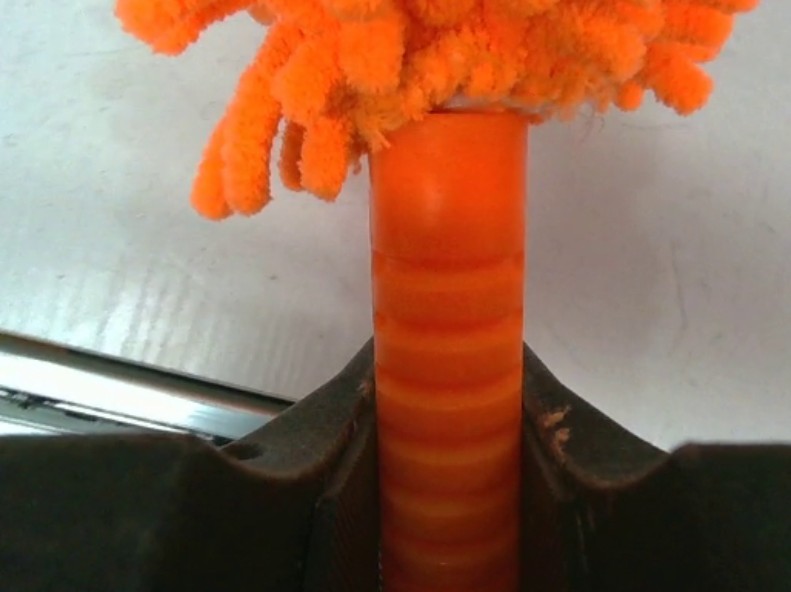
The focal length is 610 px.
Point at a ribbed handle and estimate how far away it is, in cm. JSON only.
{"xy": [450, 179], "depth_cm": 8.4}
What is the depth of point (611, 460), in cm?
7.4
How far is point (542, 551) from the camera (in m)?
0.077
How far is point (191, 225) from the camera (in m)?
0.174
